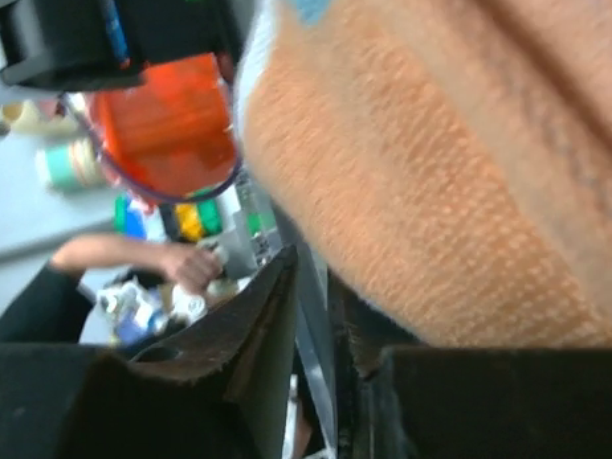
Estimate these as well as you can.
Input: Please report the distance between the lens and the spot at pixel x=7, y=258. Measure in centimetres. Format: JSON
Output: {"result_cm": 263.7}
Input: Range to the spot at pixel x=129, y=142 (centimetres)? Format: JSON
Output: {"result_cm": 110.6}
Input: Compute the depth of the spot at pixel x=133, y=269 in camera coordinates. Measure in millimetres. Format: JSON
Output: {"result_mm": 1033}
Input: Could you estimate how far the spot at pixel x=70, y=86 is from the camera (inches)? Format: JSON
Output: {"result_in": 14.7}
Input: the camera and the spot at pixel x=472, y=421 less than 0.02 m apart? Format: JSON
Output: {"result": false}
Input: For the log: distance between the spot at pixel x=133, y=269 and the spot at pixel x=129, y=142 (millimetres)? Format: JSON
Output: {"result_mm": 274}
